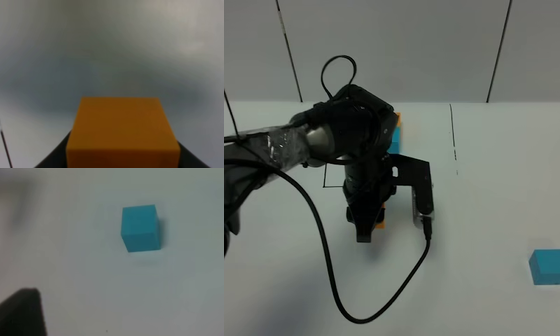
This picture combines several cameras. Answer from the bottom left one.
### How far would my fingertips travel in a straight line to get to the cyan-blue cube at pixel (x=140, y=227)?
The Euclidean distance from the gripper fingertips to the cyan-blue cube at pixel (x=140, y=227) is 273 millimetres.

